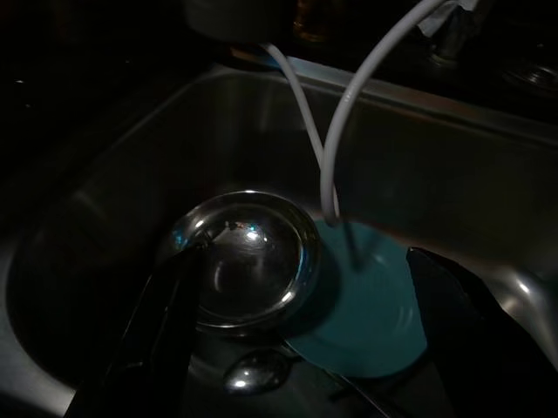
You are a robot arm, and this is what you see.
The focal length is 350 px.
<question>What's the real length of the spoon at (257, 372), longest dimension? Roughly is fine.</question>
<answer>3 inches, roughly.</answer>
